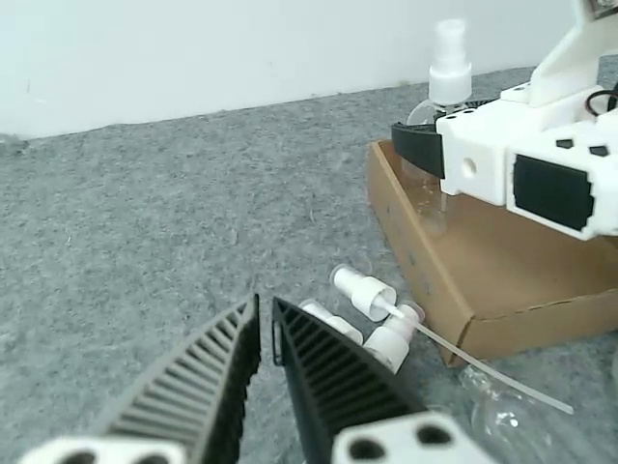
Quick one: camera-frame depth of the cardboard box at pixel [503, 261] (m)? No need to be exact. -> 0.30 meters.
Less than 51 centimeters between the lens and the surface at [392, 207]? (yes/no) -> Yes.
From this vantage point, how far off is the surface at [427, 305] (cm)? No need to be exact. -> 25 centimeters.
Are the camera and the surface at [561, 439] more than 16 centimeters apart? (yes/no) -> Yes.
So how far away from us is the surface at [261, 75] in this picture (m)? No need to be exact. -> 0.44 meters.
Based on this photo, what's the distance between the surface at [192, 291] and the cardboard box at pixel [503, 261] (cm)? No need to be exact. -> 21 centimeters.
